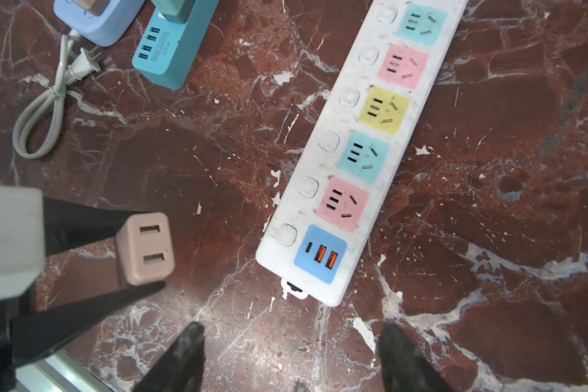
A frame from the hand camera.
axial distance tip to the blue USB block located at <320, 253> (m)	0.12
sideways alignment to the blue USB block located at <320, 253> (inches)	1 right
